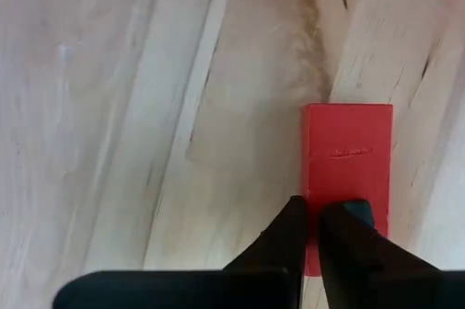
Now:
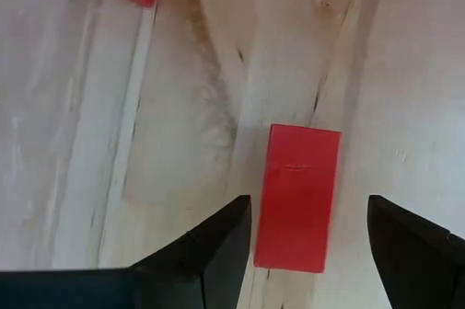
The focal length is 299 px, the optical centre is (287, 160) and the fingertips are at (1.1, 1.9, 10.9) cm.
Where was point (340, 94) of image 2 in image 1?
[453, 63]
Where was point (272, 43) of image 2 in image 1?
out of view
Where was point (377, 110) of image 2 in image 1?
out of view
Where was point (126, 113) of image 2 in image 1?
[199, 57]
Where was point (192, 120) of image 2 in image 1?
[280, 73]
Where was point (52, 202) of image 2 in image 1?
[102, 153]
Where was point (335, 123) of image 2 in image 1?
[442, 96]
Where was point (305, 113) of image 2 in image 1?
[411, 80]
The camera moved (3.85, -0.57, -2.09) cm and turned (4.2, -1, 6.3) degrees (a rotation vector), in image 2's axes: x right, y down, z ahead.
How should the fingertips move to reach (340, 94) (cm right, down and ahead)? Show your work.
Same point in image 1: (453, 63)
Lens distortion: small
Without the rotation = (453, 63) rotated by (-4.2, 1, -6.3) degrees = (446, 68)
Shift in x = 446 − 340 = 106 px
Pixels from centre = 446 − 287 = 159 px
Depth = (focal length × move right − pixels from centre × move ahead) / shift = (299 × 3.85 − 159 × (-2.09)) / 106 = (1151.15 − (-332.31)) / 106 = 1483.46 / 106 = 14.0 cm
Right of the camera = (x − centre x) × depth / focal length = (340 − 287) × 14.0 / 299 = 2.5 cm
Down from the camera = (y − centre y) × depth / focal length = (94 − 160) × 14.0 / 299 = -3.1 cm
Offset = (right, down, depth) − fingertips = (2.5, -3.1, 14.0) − (1.1, 1.9, 10.9) = (1.4, -5.0, 3.1) cm
Between the fingers? no
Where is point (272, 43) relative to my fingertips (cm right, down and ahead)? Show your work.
Same point in image 1: out of view, so can't triangulate
Depth by eye ≈ 13.6 cm
Right of the camera = (x − centre x) × depth / focal length = (272 − 287) × 13.6 / 299 = -0.7 cm
Down from the camera = (y − centre y) × depth / focal length = (43 − 160) × 13.6 / 299 = -5.3 cm
Offset = (right, down, depth) − fingertips = (-0.7, -5.3, 13.6) − (1.1, 1.9, 10.9) = (-1.8, -7.2, 2.7) cm
Between the fingers? no
